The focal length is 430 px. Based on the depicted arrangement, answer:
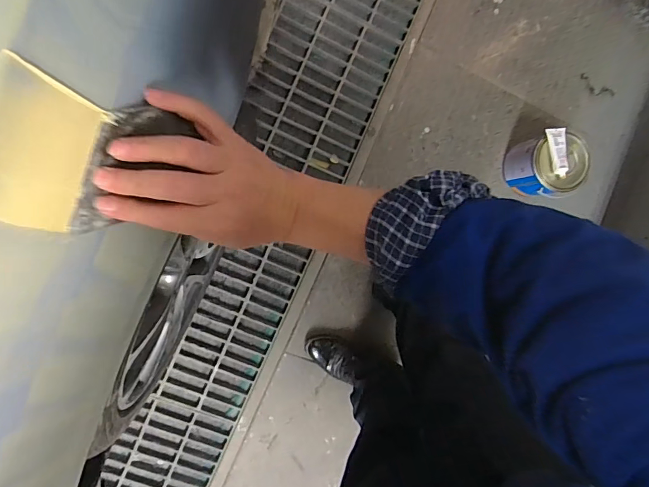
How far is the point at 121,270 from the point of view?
0.344m

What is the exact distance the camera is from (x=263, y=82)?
3.499 ft

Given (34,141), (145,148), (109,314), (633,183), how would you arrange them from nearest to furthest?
(34,141) < (145,148) < (109,314) < (633,183)

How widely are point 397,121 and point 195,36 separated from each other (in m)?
0.847

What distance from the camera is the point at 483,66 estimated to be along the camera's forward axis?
1.113 meters

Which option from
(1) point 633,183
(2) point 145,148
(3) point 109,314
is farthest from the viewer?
(1) point 633,183

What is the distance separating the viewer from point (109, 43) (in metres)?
0.263

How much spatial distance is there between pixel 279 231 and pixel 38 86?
174 mm

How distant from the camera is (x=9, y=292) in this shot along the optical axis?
0.261m

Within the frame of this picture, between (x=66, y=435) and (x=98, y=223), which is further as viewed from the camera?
(x=66, y=435)

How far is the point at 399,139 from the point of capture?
44.02 inches

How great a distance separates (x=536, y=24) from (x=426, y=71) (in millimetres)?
319

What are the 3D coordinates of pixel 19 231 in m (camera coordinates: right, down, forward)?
(-0.174, -0.007, 0.252)

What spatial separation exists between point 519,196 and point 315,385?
72.6 centimetres

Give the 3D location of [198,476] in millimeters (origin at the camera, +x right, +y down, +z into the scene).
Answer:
(-326, 609, 1132)

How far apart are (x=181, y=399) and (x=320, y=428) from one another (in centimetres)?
37.0

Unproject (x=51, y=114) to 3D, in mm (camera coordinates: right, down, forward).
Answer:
(-152, -72, 245)

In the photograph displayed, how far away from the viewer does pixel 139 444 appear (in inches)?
43.66

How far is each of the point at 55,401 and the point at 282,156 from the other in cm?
81.8

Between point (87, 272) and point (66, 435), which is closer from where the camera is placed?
point (87, 272)

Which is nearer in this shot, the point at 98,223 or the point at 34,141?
the point at 34,141

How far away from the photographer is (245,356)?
1.122 meters

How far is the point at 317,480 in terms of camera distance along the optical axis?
1.152m
